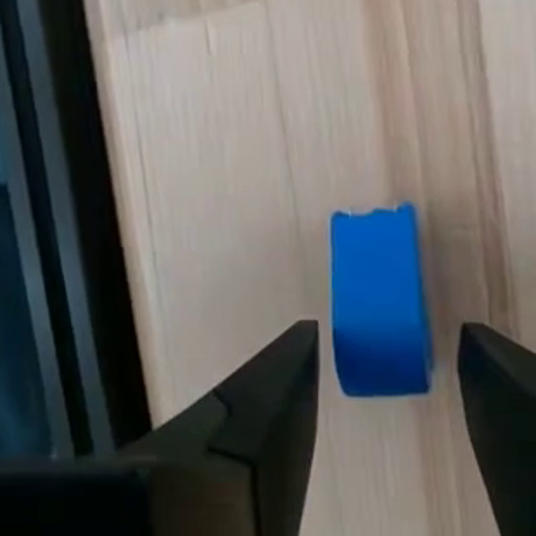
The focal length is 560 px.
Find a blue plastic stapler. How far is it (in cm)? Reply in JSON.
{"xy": [377, 303], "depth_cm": 10.4}
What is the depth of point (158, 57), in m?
0.135
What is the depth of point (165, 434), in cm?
6.3
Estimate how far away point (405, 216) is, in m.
0.108
